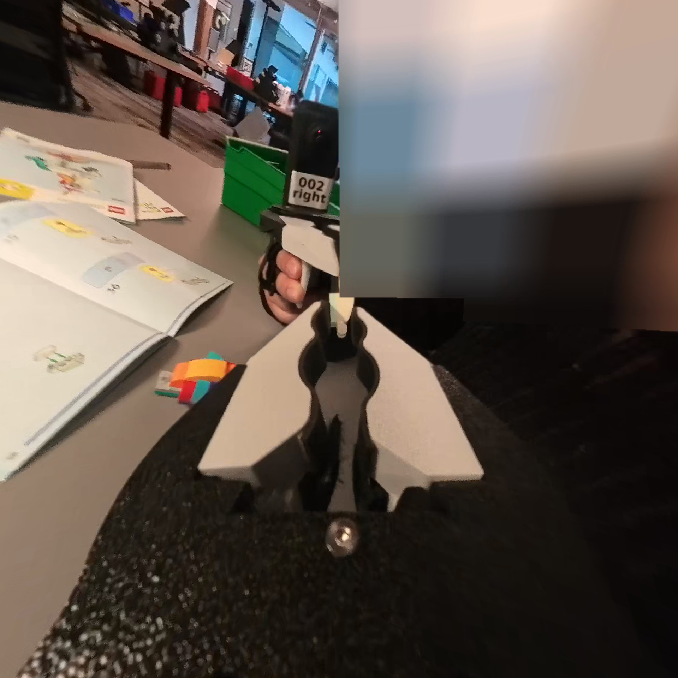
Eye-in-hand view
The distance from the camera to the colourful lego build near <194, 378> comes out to 7.7 inches.
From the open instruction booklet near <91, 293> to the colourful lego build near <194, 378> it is 5.0 inches.
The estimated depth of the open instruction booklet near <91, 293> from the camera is 9.1 inches.
